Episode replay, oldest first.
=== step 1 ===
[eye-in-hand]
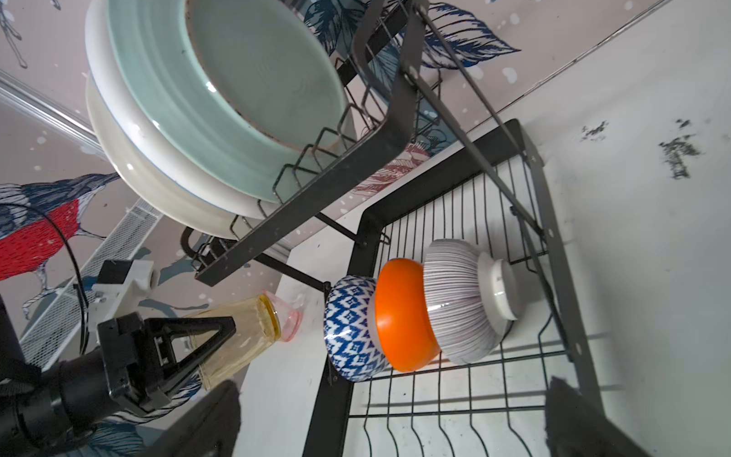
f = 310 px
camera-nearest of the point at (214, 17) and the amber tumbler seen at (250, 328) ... The point at (214, 17)
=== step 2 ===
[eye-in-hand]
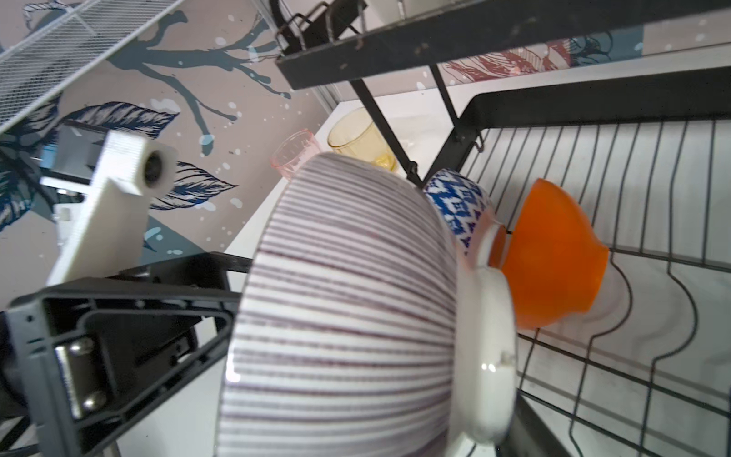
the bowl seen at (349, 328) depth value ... 5.9 centimeters
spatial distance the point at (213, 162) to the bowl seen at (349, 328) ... 69.1 centimeters
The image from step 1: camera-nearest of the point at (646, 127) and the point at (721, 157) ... The point at (721, 157)
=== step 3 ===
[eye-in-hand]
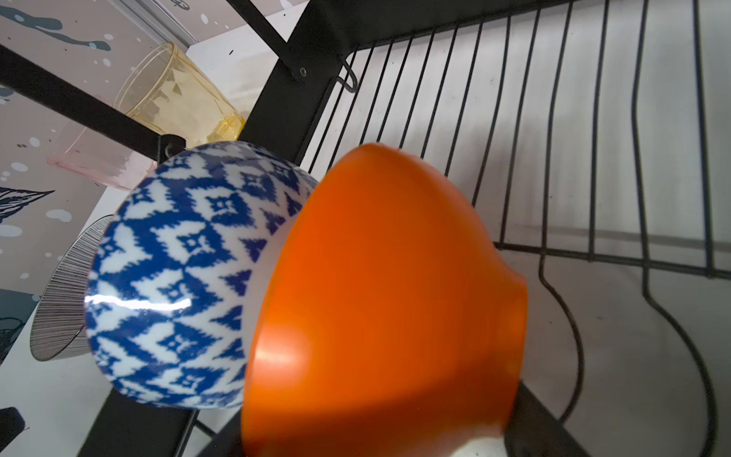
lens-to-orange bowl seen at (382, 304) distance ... 6.7 centimeters
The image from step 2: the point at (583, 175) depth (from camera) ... 28.6 centimeters
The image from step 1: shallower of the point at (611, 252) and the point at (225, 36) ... The point at (225, 36)
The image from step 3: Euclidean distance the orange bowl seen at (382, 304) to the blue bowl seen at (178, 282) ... 7.3 centimeters
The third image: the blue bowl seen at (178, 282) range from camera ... 10.4 centimeters
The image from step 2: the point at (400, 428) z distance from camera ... 6.1 centimeters
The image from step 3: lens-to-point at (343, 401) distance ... 6.4 centimeters
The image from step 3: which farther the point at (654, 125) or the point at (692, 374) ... The point at (654, 125)
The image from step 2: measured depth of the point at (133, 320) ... 16.4 centimeters
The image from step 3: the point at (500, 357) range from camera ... 7.5 centimeters
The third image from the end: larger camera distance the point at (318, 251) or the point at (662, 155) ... The point at (318, 251)
